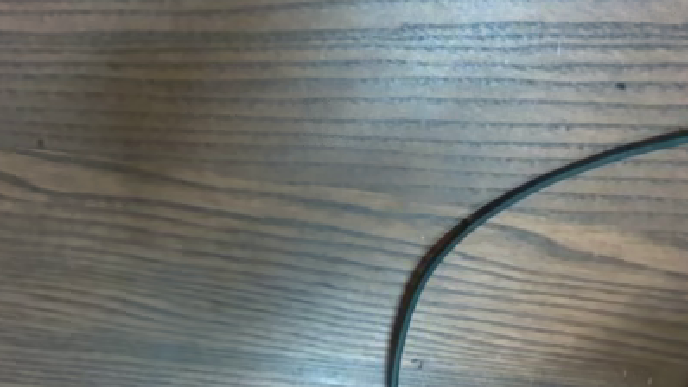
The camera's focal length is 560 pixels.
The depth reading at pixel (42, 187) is 0.205m.
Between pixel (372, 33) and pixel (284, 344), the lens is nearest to pixel (372, 33).
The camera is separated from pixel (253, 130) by 0.203m.
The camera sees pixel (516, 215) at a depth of 0.216m.
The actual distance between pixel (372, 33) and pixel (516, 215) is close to 0.087m.
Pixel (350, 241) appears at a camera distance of 0.216m.
